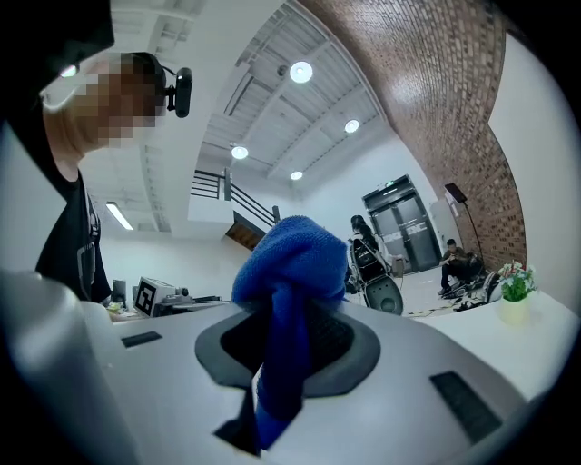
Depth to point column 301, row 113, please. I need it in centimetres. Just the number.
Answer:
402.5
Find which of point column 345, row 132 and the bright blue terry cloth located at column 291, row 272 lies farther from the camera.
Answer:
point column 345, row 132
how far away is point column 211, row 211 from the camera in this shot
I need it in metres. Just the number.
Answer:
2.994
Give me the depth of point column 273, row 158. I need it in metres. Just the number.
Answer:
5.840
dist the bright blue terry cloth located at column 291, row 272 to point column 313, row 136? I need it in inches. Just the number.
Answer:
251.5
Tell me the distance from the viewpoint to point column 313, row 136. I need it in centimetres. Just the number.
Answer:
504.2
